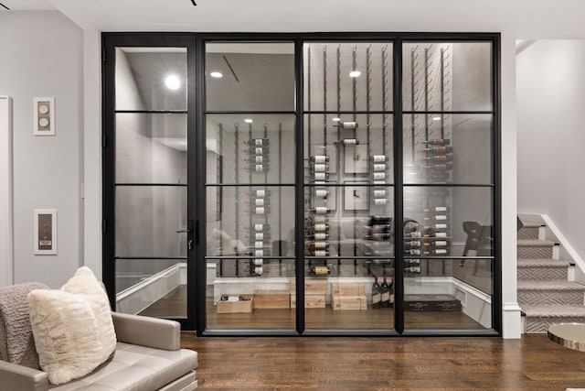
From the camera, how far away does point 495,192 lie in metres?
3.40

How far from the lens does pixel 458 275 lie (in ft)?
11.3

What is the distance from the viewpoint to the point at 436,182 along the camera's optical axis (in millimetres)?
3426

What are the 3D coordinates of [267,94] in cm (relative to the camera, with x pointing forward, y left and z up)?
(342, 23, 91)

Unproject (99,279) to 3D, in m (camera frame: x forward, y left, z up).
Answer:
(3.36, 1.72, -0.75)

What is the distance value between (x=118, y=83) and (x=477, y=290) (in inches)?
148

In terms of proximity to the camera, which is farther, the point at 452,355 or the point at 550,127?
the point at 550,127

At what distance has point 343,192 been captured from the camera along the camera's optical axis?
343cm

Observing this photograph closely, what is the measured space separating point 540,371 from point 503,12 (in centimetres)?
275

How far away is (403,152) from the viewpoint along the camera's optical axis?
11.2 feet

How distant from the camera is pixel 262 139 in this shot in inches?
135

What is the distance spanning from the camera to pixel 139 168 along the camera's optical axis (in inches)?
135

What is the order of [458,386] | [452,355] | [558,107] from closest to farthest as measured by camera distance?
[458,386] < [452,355] < [558,107]

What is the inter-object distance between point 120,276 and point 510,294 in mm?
3510

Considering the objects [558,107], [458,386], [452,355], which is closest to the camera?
[458,386]

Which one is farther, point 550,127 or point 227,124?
point 550,127

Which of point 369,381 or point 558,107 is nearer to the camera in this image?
point 369,381

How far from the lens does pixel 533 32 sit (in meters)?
3.37

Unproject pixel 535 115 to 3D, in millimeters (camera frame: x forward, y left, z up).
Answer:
(4855, -3114, 1020)

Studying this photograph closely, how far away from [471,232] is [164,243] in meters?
2.79

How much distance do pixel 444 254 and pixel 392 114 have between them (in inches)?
53.0

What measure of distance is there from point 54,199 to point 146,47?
5.26 feet

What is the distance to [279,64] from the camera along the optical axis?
3.43m
